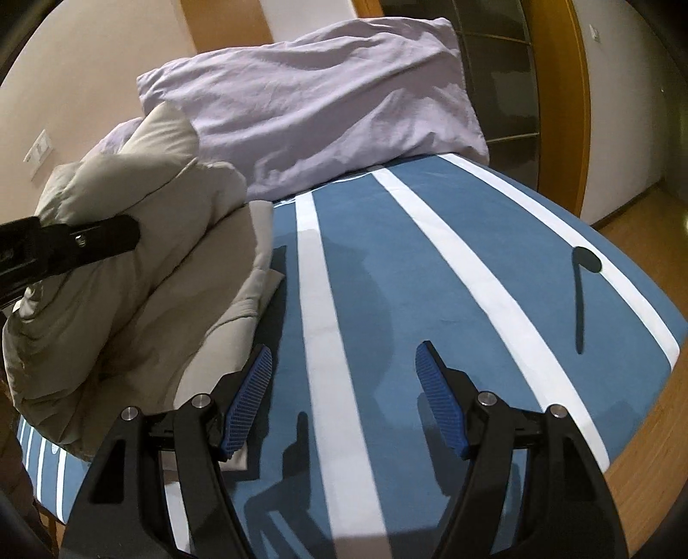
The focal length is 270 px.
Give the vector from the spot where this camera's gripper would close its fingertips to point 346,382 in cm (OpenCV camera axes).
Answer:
(0.1, 2.9, 2.9)

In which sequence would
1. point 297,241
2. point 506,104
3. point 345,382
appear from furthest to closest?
point 506,104 → point 297,241 → point 345,382

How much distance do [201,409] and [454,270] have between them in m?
0.199

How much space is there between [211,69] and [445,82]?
0.442 metres

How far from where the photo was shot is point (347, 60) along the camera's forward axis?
13.66 inches

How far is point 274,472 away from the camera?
121mm

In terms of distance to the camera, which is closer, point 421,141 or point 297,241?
point 297,241

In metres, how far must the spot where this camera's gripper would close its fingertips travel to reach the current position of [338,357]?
0.048

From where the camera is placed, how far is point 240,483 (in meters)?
0.117

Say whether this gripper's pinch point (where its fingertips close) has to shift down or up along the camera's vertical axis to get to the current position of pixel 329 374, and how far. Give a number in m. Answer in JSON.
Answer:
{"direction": "down", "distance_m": 0.026}

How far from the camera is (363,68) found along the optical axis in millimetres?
349

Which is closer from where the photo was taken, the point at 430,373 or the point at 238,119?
the point at 430,373

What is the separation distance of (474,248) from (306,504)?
232 mm

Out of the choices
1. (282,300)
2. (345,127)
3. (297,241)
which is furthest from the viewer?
(345,127)

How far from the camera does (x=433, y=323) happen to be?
173 millimetres

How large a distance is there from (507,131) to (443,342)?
1.263 m

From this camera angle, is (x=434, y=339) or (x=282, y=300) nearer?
(x=434, y=339)

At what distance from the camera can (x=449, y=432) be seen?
70mm

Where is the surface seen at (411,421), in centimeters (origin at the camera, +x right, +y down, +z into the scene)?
(3.8, 7.9, 12.9)

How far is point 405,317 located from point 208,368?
137mm

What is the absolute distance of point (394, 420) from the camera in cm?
13.2

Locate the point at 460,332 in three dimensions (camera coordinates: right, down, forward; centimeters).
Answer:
(7.9, 3.5, 16.1)

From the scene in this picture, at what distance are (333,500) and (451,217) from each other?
0.270m

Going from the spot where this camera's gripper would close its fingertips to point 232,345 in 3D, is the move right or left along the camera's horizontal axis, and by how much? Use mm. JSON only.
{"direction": "left", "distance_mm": 69}

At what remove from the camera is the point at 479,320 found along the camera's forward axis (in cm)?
16.2

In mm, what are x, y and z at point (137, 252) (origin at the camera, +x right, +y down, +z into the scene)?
(-120, -16, 120)

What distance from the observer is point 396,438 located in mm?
124
